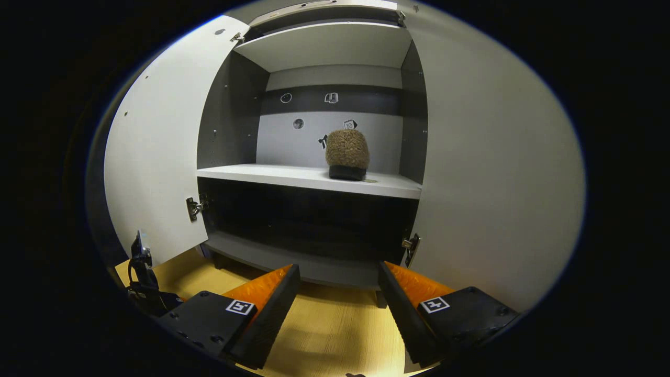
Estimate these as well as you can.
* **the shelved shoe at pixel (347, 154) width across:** 2.8 inches
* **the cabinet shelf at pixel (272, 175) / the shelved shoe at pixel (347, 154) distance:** 5.2 inches
